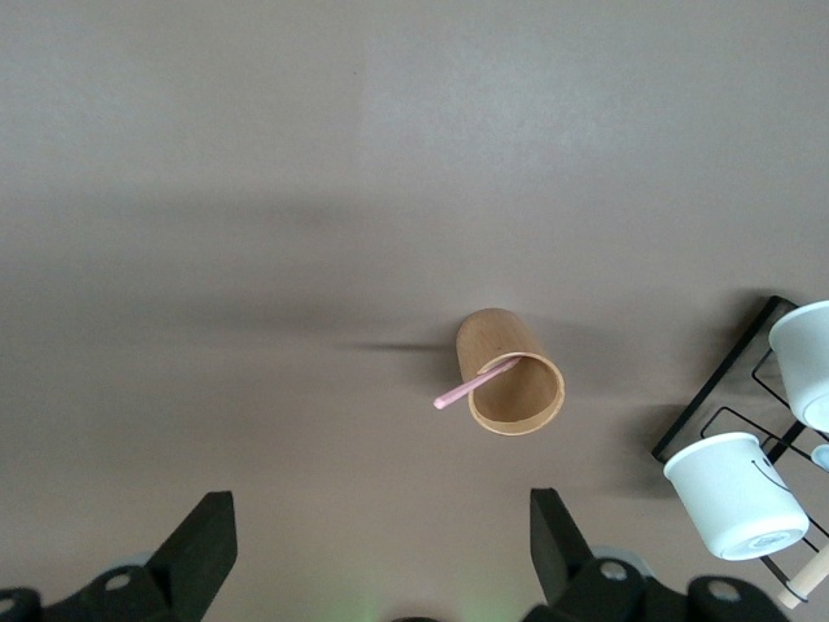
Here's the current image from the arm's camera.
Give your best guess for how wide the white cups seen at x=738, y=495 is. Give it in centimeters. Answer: 8.5 cm
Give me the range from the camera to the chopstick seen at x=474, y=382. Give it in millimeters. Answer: 411 mm
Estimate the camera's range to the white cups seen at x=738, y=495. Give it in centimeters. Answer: 44.2 cm
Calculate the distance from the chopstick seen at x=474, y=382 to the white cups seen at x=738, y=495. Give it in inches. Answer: 10.4 in
